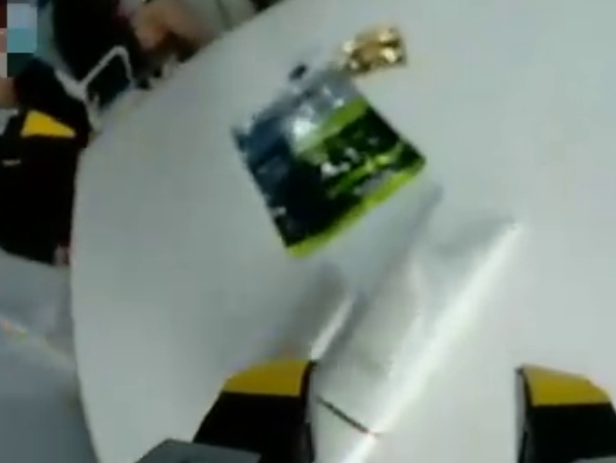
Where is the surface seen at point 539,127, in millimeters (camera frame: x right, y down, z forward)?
(164, -75, 224)

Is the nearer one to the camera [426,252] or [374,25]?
[426,252]

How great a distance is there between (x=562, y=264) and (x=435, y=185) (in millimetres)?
100

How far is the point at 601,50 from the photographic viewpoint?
22.7 centimetres

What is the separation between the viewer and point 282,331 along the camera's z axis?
243mm

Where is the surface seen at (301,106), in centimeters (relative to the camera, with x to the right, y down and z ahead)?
(-0.9, -11.2, 32.7)

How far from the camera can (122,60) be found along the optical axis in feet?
4.286

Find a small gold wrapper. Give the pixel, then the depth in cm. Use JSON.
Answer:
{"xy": [375, 44], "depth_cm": 33.3}

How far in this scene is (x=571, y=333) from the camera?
0.538ft

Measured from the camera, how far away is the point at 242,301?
267 millimetres

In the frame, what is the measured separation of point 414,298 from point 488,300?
0.149 feet

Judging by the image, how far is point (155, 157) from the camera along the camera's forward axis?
1.322ft

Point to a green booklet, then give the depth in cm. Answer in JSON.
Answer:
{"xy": [328, 157], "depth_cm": 28.6}

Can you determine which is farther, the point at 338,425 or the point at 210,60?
the point at 210,60

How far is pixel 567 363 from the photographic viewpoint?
0.158 metres

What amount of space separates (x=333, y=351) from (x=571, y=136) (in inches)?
8.55

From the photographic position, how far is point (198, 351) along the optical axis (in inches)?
10.48

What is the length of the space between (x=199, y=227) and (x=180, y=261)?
0.034m

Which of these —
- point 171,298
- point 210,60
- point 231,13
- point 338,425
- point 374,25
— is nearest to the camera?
point 338,425
